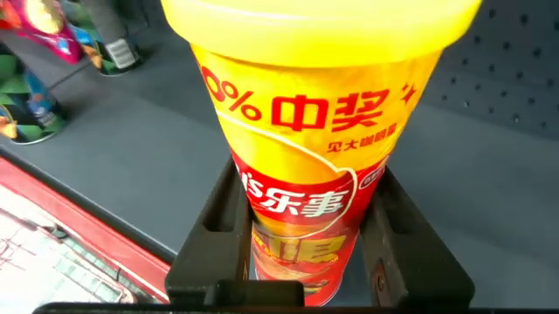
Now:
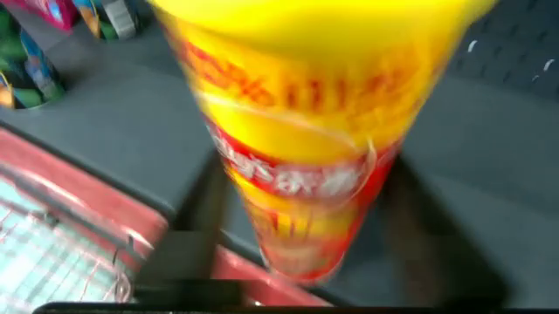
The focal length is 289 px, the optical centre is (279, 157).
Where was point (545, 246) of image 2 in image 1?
[520, 290]
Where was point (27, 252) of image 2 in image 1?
[37, 265]
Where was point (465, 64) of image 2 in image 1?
[450, 99]
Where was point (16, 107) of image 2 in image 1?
[18, 140]
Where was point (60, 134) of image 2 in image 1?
[58, 166]
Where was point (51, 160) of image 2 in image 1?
[47, 192]
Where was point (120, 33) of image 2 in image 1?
[120, 69]
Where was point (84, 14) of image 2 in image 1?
[88, 52]
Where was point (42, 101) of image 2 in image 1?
[43, 135]
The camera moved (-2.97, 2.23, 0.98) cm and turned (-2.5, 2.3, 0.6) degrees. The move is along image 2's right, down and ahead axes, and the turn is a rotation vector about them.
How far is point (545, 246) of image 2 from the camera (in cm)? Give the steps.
Match in image 1: (520, 290)
Lens distortion: small
Without the rotation = (520, 290) rotated by (2.5, -2.3, -0.6) degrees = (498, 269)
Shift in x = 498 - 545 = -47 px
Pixels from centre = 498 - 279 = 219 px
Depth = (focal length * move right - pixels from centre * move ahead) / shift = (289 * (-2.97) - 219 * 0.98) / (-47) = (-858.33 - 214.62) / (-47) = -1072.95 / (-47) = 22.8 cm
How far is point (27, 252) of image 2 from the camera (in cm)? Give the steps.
Match in image 1: (37, 265)
Lens distortion: small
Without the rotation = (37, 265) rotated by (2.5, -2.3, -0.6) degrees = (22, 257)
Shift in x = 22 - 27 = -5 px, too small to triangulate
Estimated depth ≈ 111.5 cm
